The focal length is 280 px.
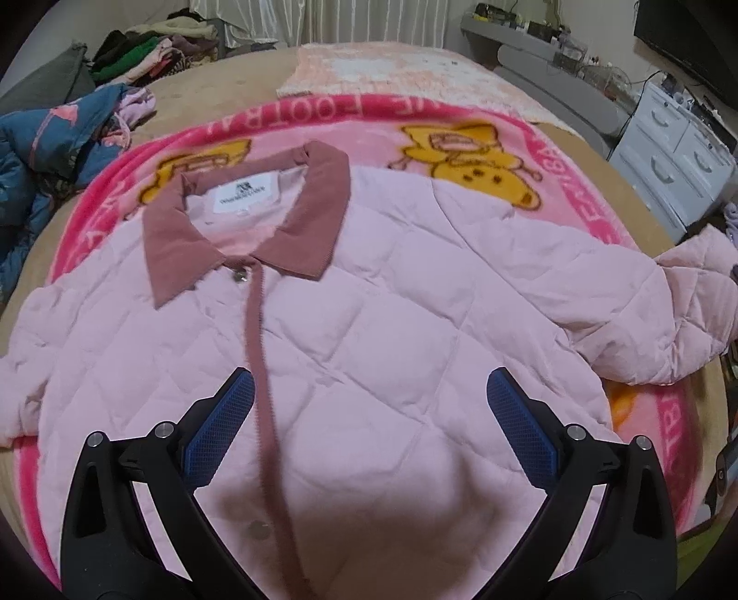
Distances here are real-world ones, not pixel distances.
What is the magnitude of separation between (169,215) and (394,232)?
8.97 inches

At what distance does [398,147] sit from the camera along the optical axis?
1.200 ft

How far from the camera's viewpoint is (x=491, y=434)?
156 millimetres

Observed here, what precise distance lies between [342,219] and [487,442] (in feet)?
0.692

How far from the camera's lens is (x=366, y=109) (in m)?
0.400

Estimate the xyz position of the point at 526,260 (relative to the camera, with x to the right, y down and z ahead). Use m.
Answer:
(0.139, -0.030, 0.222)

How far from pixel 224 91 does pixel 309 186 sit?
69.4 cm

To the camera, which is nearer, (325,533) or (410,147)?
(325,533)

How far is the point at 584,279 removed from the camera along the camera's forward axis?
206mm

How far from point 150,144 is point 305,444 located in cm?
57.8

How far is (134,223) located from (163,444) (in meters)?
0.313

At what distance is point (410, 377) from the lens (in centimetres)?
18.0

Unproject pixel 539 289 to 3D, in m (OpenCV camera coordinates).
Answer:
(0.141, -0.004, 0.204)

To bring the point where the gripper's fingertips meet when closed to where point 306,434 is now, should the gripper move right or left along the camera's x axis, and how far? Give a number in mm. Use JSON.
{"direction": "left", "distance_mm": 38}

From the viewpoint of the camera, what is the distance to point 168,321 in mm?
191

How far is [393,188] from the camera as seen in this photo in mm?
271

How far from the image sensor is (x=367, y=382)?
17.9cm

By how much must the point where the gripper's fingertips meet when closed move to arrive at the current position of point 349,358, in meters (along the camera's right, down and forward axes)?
(-0.013, 0.009, 0.057)

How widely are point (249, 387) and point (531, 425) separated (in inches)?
4.13

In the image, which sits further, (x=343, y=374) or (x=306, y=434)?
(x=343, y=374)

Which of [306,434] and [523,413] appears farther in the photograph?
[306,434]

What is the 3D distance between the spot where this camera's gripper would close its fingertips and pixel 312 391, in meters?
0.064

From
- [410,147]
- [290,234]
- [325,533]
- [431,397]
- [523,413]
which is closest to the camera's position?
[523,413]

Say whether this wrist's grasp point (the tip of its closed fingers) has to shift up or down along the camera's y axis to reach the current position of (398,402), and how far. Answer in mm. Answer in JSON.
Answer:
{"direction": "down", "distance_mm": 34}

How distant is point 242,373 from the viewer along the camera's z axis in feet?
0.334

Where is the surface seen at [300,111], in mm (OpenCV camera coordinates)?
(-112, -301, 388)

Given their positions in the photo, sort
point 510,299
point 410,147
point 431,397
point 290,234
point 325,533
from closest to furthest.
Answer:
1. point 325,533
2. point 431,397
3. point 510,299
4. point 290,234
5. point 410,147
